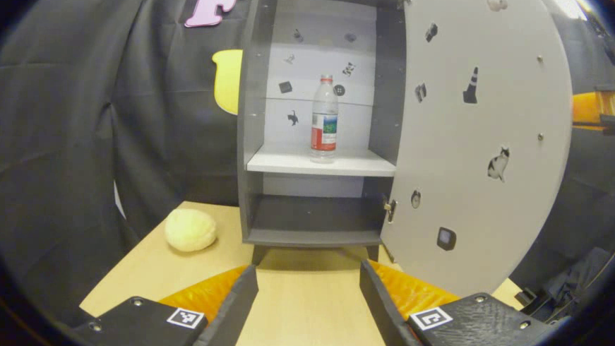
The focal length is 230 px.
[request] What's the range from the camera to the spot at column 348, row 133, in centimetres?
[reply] 76.1 centimeters
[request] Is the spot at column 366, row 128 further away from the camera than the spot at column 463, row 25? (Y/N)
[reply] Y
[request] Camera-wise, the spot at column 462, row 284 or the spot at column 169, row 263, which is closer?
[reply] The spot at column 462, row 284
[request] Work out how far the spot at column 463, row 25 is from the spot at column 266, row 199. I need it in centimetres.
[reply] 76.9 centimeters
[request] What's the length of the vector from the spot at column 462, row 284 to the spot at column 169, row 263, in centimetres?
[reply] 73.0 centimeters
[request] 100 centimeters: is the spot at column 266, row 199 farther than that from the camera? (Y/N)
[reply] N
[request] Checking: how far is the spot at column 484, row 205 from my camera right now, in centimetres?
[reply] 22.9 centimeters
